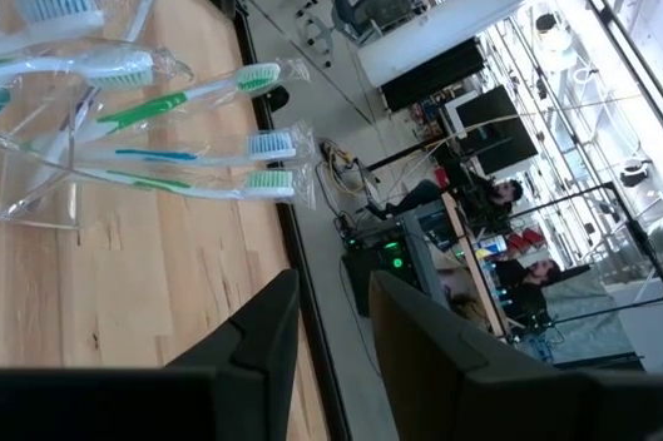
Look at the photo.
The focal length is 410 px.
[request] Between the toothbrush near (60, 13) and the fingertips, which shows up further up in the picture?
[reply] The toothbrush near (60, 13) is further up in the picture.
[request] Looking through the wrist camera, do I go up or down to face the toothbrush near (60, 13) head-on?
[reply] Up, in the image.
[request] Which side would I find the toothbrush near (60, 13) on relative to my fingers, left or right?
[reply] Left, as far as I can tell.
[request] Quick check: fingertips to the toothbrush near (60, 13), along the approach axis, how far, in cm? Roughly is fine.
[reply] Around 6 cm forward.
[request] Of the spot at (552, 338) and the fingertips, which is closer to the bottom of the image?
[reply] The spot at (552, 338) is nearer the bottom of the image than the fingertips.
